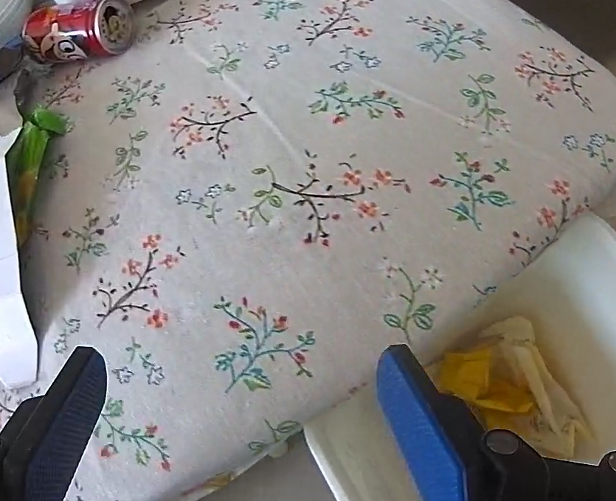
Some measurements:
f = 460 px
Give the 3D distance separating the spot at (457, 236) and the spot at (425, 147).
5.3 cm.
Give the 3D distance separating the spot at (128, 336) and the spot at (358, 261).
12.2 cm.
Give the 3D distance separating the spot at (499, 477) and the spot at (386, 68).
24.0 cm.
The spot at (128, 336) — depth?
22.0 cm.
